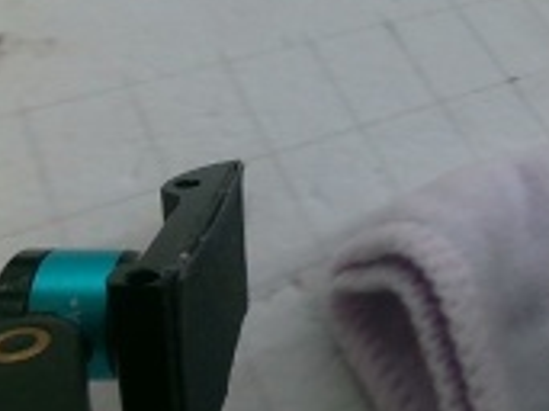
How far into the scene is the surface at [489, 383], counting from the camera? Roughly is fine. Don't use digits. Eighty-nine millimetres
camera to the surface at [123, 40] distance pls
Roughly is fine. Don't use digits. One hundred forty-four millimetres
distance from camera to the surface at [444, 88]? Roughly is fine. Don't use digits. One hundred forty-nine millimetres
